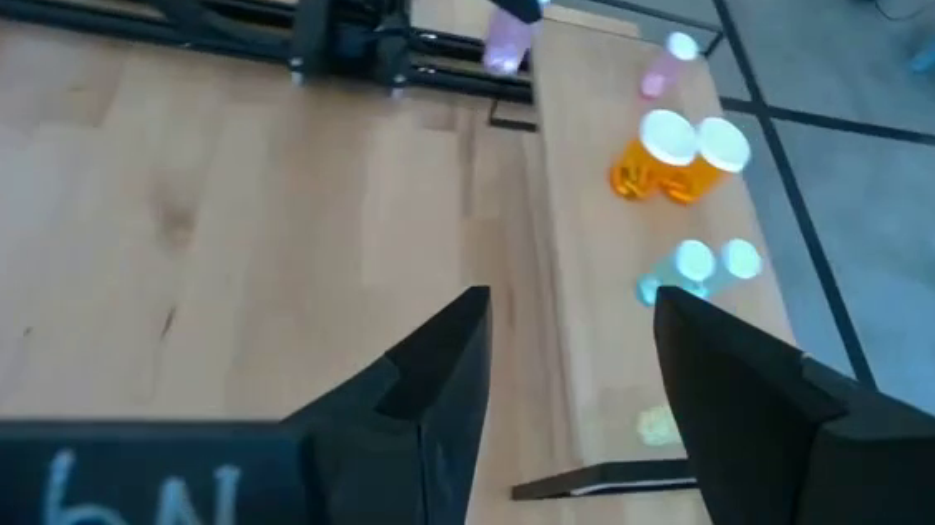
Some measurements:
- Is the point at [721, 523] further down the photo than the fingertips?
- Yes.
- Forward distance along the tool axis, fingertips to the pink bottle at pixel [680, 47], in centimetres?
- Estimated 39.6 cm.
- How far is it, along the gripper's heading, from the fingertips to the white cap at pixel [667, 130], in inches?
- Close to 12.0 in.
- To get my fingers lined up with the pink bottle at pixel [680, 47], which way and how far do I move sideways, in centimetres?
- Maybe 13.2 cm to the right.
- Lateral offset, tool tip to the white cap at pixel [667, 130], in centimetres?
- Looks like 10.2 cm to the right.
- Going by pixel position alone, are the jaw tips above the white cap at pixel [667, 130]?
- No.
